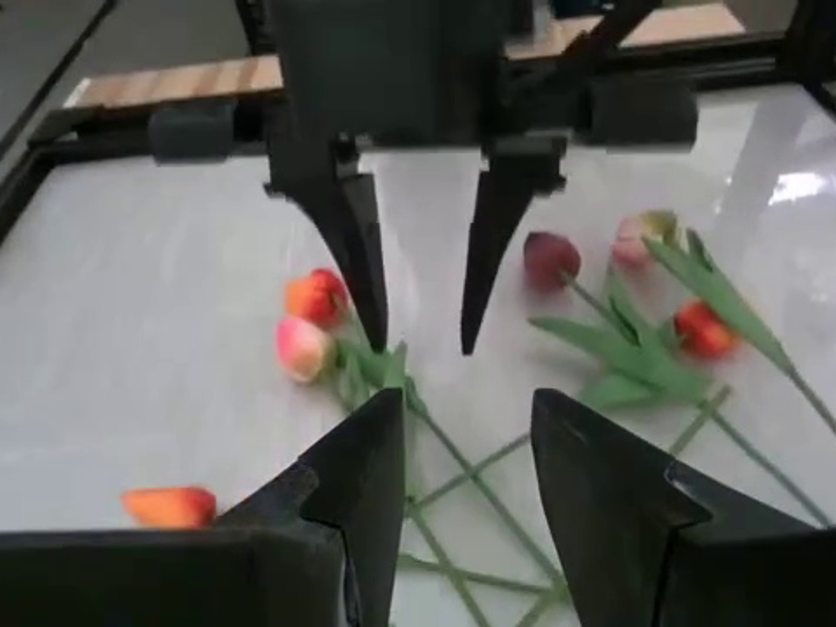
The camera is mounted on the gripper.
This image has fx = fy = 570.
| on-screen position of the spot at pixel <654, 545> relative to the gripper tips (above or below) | below |
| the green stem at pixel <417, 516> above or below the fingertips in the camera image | below |
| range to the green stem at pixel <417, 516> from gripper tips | 8.0 in |
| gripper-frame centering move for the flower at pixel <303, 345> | left: 3.1 in, down: 3.0 in |
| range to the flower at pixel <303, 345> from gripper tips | 9.6 in |
